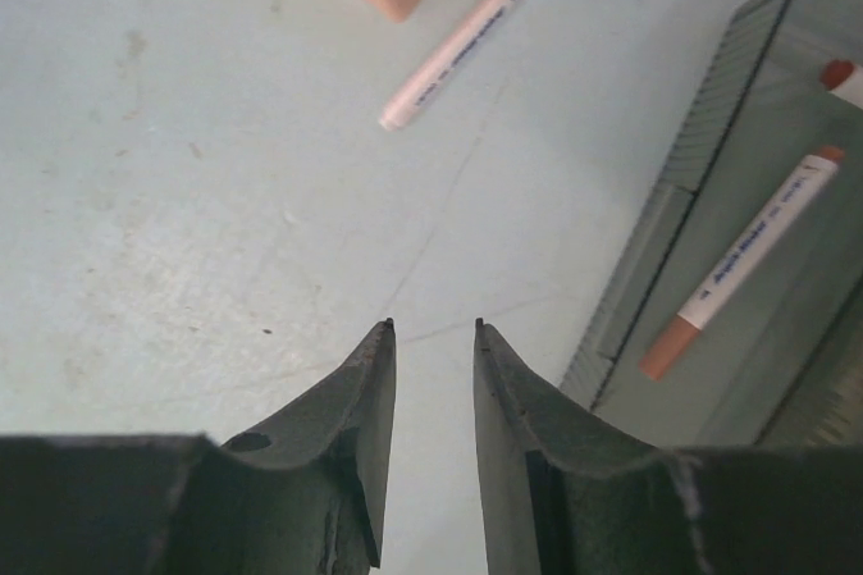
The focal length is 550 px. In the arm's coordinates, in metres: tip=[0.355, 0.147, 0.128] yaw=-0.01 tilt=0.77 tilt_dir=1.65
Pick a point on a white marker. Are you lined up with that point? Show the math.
White marker: at (414, 96)
Where the gripper would land if it went straight down: (456, 275)
Gap right in the image ≈ -0.019 m
Gap up in the image ≈ 0.082 m
Image right, in the arm's axes = (cos(yaw), sin(yaw)) = (cos(-0.01), sin(-0.01)) = (1.000, -0.010)
Image up, in the arm's axes = (-sin(yaw), cos(yaw)) = (0.010, 1.000)
Move = gap right · image right + gap up · image up = -0.019 · (1.000, -0.010) + 0.082 · (0.010, 1.000) = (-0.018, 0.082) m
New position = tip + move = (0.355, 0.147) + (-0.018, 0.082) = (0.337, 0.229) m
Distance to move = √((-0.018)² + 0.082²) = 0.084 m
Lined up (within 0.02 m)? 0.084 ≥ 0.02, so no
